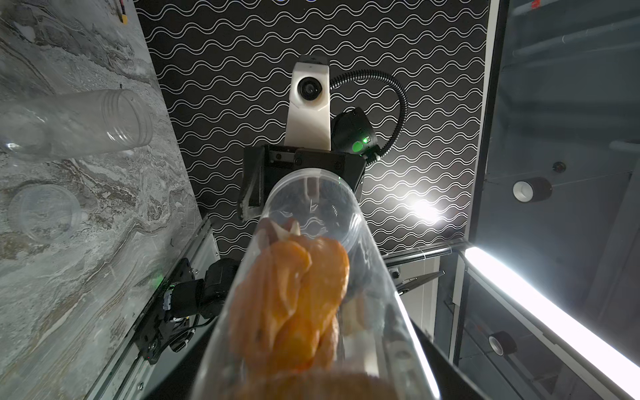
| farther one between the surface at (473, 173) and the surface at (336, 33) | The surface at (473, 173). |
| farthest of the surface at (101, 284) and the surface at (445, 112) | The surface at (445, 112). |
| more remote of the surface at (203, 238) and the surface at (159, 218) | The surface at (203, 238). |
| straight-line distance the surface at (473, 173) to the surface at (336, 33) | 62 centimeters. |
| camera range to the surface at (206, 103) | 62 centimeters. |
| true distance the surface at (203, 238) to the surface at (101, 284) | 34 centimeters. |
